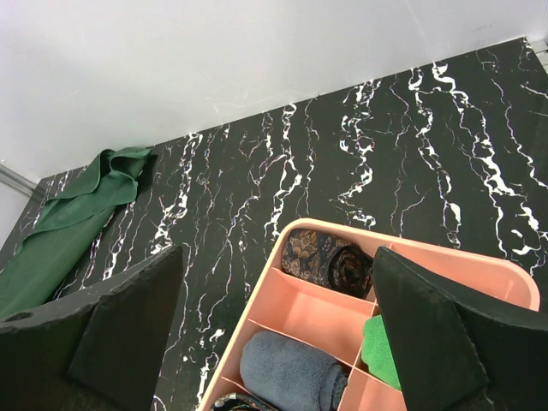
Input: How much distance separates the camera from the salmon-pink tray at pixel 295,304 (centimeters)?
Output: 41.1 centimeters.
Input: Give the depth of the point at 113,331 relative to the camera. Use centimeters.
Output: 8.9 centimeters.
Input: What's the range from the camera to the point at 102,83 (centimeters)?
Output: 61.5 centimeters.
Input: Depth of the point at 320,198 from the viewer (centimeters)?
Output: 48.7 centimeters.
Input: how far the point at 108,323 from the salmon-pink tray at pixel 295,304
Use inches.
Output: 13.5 inches.
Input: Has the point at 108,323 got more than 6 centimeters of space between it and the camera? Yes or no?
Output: Yes.
